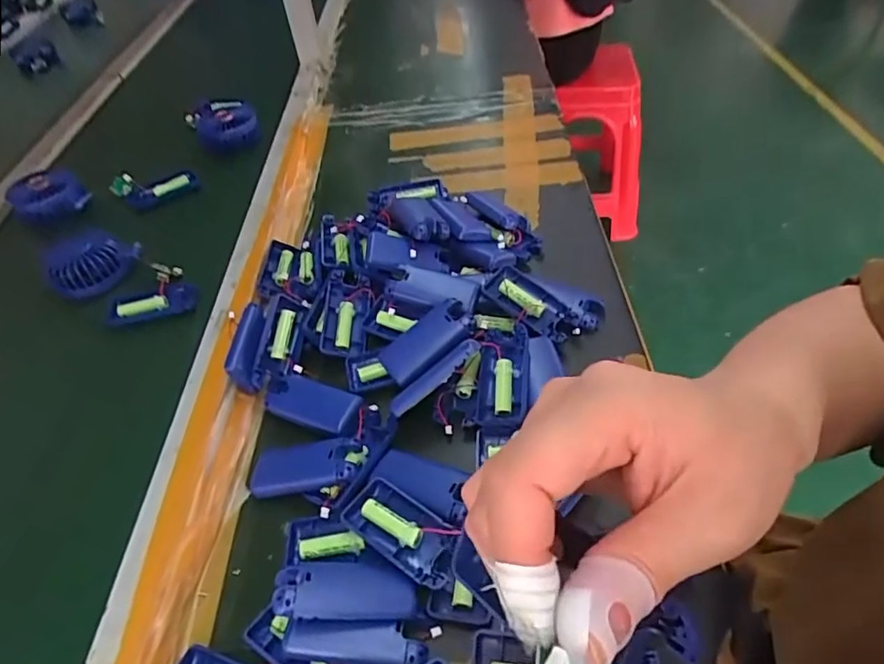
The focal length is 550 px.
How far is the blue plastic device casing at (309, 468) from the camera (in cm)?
47.1
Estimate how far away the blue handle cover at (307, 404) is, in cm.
51.7
